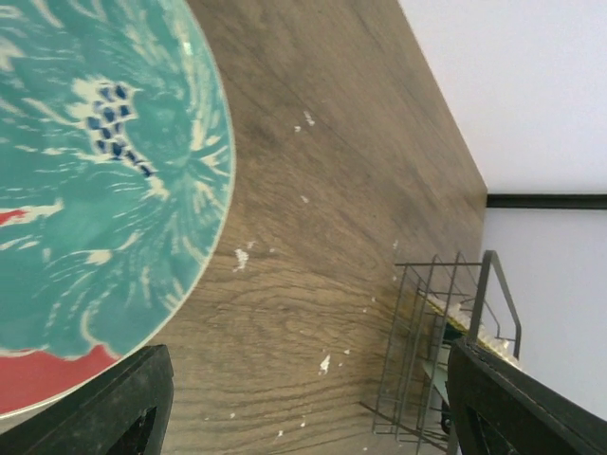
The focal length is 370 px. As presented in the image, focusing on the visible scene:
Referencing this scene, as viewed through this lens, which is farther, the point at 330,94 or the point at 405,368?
the point at 405,368

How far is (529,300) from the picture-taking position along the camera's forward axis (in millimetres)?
860

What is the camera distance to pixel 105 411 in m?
0.066

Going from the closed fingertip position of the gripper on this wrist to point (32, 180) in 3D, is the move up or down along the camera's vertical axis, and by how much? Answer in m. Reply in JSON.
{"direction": "up", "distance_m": 0.056}

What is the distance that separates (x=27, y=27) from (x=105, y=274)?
0.110m

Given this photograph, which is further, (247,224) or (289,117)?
(289,117)

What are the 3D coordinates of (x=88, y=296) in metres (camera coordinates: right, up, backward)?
(-0.102, -0.031, -0.172)

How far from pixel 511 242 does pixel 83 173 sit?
0.970 m

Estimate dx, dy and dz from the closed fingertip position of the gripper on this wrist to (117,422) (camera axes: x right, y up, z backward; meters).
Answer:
(-0.036, -0.001, 0.026)

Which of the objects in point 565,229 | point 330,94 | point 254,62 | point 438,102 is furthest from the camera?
point 565,229

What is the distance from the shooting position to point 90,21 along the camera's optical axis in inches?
6.65

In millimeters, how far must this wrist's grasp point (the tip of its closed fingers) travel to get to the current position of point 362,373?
373

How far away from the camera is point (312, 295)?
13.60 inches

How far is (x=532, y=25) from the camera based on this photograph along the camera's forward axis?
0.458 m

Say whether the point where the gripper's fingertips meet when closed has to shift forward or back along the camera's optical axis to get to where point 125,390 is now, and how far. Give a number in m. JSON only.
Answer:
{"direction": "back", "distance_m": 0.023}

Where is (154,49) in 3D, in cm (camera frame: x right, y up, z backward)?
(-7.9, 9.4, -19.0)

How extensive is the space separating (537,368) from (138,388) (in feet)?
3.129

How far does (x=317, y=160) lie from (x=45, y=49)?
22.0 cm

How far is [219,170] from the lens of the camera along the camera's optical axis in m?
0.219

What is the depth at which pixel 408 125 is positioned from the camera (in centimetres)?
50.9

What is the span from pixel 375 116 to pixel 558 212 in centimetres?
70.1

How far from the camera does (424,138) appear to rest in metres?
0.559

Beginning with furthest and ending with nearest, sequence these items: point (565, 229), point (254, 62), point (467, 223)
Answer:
point (565, 229) > point (467, 223) > point (254, 62)

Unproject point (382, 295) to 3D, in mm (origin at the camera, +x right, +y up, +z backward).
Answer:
(95, -81, -468)

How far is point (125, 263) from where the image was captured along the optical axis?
186 mm

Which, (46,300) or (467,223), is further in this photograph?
(467,223)

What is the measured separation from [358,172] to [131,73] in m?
0.262
